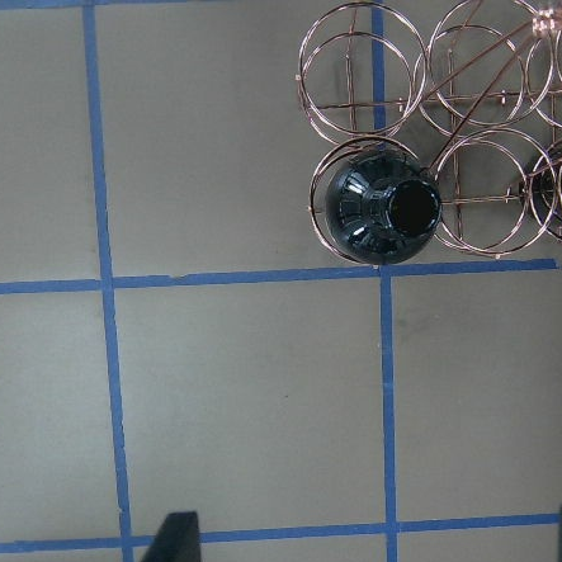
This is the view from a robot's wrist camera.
* **the bottle at (383,202) forward distance from tips along the approach axis:** 116 millimeters
* **fingertip line-up move for the bottle at (383,202):** right: 11 millimeters, up: 95 millimeters
